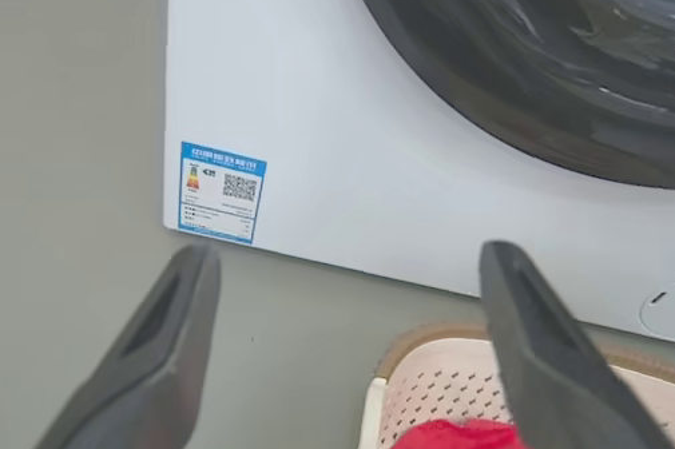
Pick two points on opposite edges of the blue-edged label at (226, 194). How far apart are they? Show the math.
Actual span ≈ 6.6 cm
Edge pixels: (177, 185), (260, 201)
Span in pixels = √((260 - 177)² + (201 - 185)²) = 85 px
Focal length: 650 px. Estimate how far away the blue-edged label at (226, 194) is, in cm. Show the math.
Distance = focal length · actual span / span in pixels = 650 · 6.6 / 85 = 50.5 cm
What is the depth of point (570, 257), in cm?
53.1
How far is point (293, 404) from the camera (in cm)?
49.8
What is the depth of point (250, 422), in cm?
48.1
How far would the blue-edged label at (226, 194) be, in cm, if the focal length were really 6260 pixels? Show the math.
Distance = focal length · actual span / span in pixels = 6260 · 6.6 / 85 = 486.1 cm
